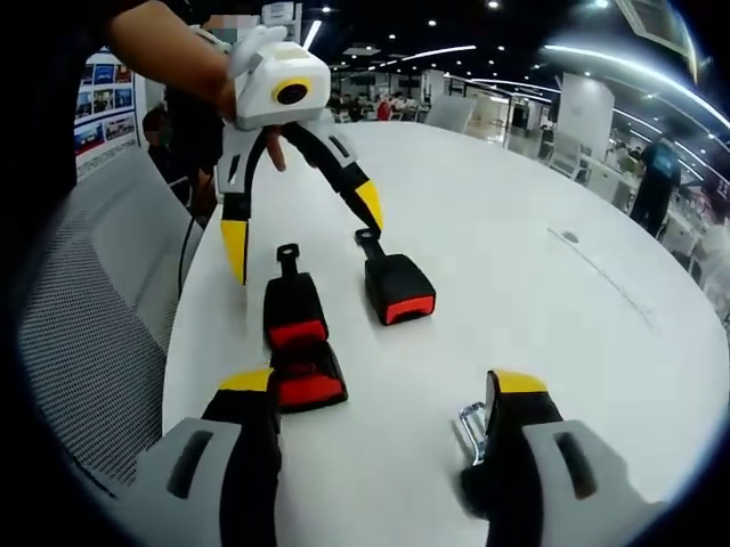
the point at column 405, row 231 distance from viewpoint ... 33.9 cm.
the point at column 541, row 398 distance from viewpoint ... 6.6 cm.
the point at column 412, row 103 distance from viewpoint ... 472.0 cm.
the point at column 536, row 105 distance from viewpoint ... 395.9 cm.
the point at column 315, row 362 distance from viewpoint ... 15.4 cm.
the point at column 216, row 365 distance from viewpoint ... 17.2 cm.
